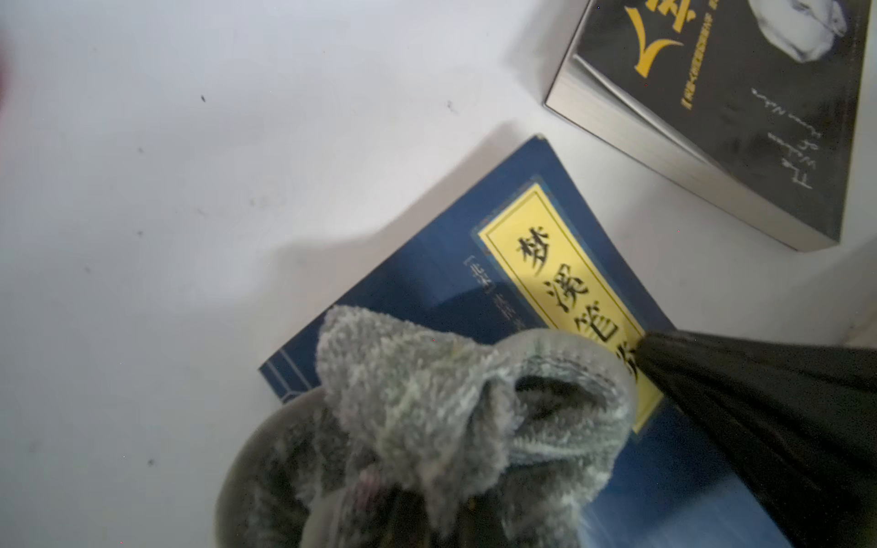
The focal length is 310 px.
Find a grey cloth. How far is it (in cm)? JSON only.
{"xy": [440, 415], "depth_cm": 6.6}
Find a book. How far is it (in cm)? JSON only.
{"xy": [717, 88], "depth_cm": 14.0}
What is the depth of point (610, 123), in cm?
13.8
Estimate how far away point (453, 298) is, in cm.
11.2
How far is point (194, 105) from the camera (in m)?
0.12
